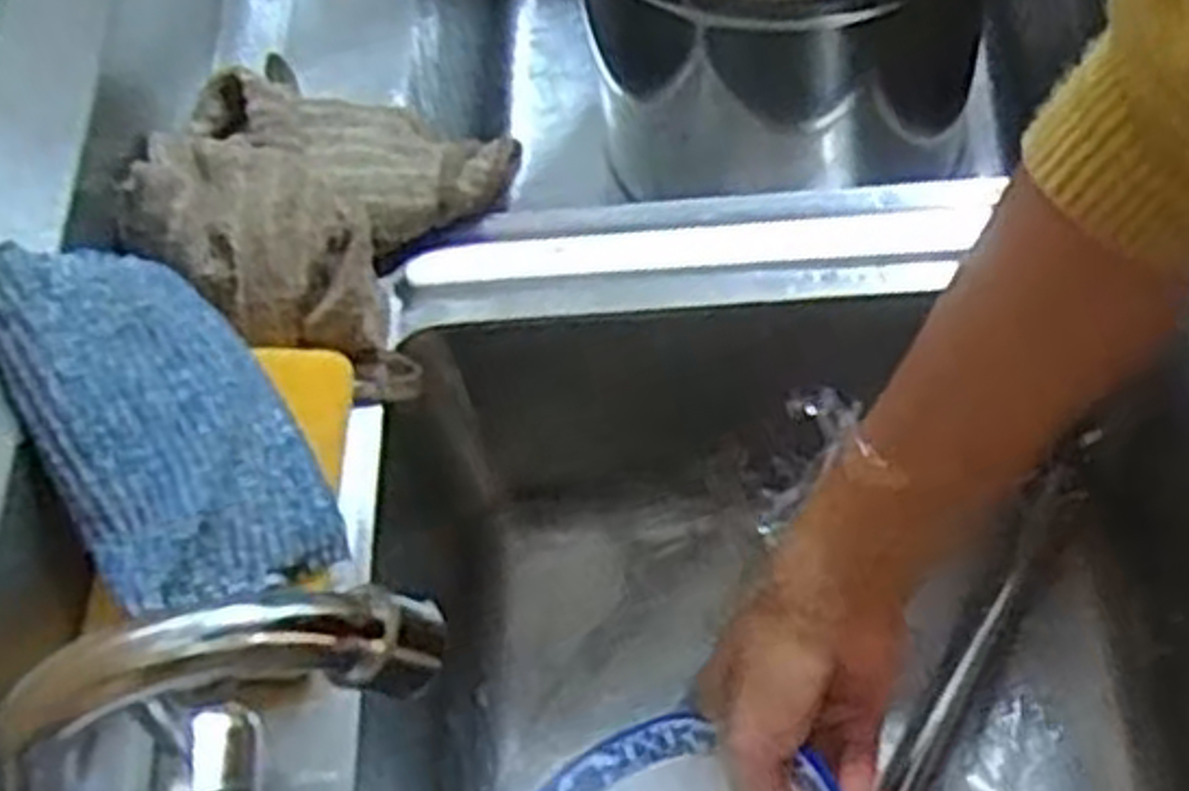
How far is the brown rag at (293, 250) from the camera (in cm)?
51.7
